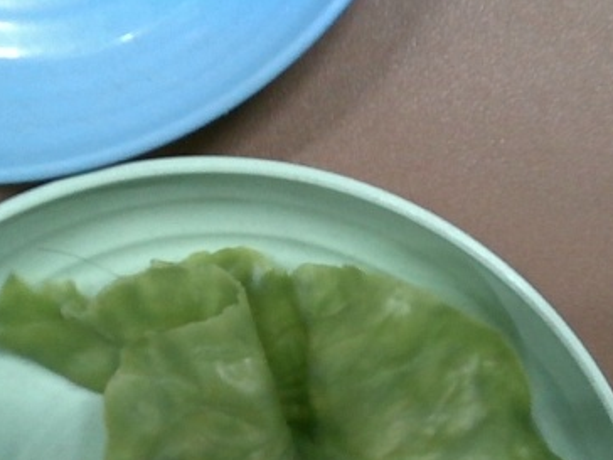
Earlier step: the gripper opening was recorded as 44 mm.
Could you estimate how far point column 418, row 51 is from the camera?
around 170mm
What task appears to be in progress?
Possibly handling leafy food
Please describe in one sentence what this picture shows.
A leafy green item resembling lettuce rests on a pale green dish, with part of a blue dish beside it on a brown surface.
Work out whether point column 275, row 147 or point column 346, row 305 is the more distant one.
point column 275, row 147
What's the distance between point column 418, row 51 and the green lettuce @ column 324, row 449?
around 102mm
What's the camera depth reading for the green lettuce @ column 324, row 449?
around 144mm
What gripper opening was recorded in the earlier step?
44 mm
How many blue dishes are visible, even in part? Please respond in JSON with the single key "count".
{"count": 1}
